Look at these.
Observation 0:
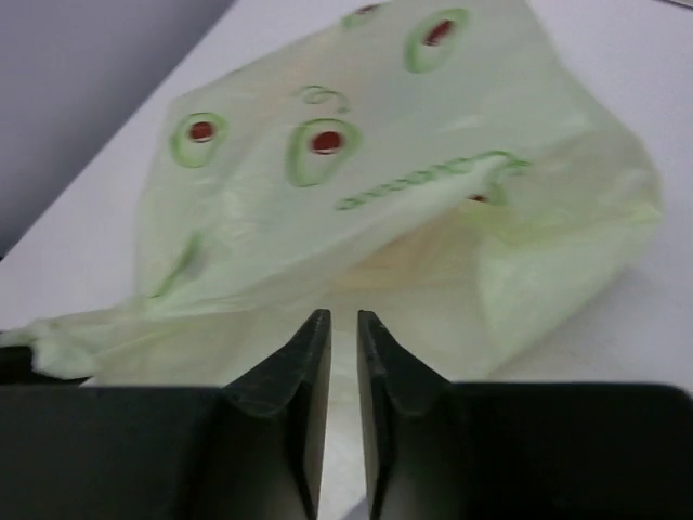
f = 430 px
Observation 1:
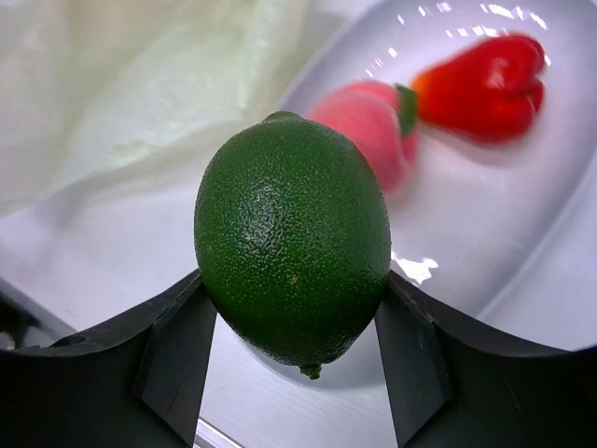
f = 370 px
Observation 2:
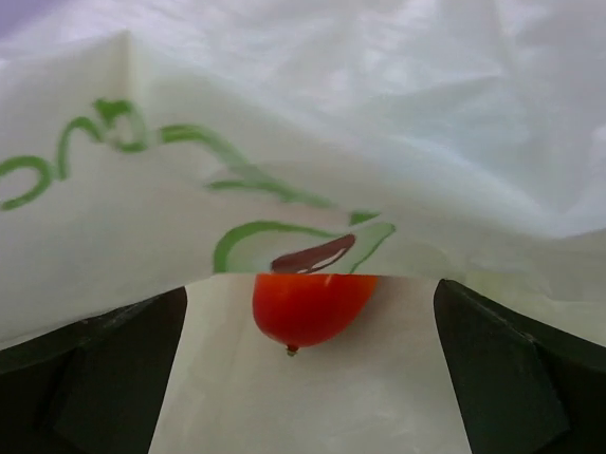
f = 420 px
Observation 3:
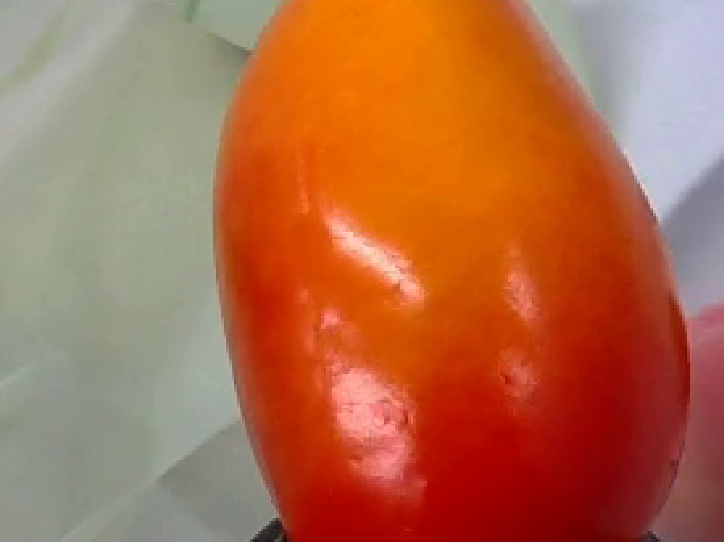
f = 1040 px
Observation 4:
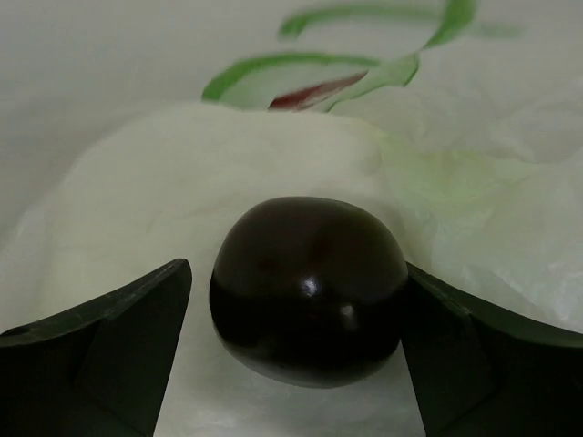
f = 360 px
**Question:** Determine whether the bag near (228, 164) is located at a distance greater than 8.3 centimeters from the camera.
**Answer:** yes

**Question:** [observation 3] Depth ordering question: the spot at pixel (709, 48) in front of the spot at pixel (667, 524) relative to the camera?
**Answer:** no

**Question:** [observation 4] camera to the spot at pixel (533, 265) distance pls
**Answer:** 13.0 centimeters

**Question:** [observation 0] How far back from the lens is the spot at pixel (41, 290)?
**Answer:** 47.6 centimeters

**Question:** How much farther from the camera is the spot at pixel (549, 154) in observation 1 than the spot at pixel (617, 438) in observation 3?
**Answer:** 11.5 centimeters

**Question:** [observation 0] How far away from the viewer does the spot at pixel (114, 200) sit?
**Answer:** 49.1 centimeters

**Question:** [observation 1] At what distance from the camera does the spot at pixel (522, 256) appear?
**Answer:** 21.8 centimeters

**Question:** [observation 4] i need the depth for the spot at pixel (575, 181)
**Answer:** 13.6 centimeters

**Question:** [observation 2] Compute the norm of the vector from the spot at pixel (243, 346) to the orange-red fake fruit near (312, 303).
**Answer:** 7.3 centimeters

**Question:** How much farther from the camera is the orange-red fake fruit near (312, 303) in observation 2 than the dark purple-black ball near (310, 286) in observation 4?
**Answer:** 8.2 centimeters

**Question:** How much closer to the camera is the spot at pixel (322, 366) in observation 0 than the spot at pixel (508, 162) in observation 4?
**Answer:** 3.4 centimeters

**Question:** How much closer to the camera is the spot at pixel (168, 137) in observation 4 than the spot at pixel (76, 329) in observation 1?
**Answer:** 13.4 centimeters

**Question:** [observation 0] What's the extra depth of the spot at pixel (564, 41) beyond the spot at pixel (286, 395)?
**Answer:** 31.5 centimeters

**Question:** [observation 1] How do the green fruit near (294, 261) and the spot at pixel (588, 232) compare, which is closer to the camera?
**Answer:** the green fruit near (294, 261)

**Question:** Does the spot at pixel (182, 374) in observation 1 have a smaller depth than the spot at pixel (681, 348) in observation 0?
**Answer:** yes

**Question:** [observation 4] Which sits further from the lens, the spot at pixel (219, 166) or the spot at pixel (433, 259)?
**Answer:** the spot at pixel (219, 166)

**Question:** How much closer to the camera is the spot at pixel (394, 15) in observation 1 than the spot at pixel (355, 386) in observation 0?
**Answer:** 7.5 centimeters

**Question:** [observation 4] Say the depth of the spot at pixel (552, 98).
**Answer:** 14.4 centimeters

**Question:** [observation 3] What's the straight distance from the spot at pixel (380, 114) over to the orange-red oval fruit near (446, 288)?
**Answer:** 2.3 centimeters

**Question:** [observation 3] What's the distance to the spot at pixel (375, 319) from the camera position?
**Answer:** 11.5 centimeters

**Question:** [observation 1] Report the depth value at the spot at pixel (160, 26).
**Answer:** 35.9 centimeters

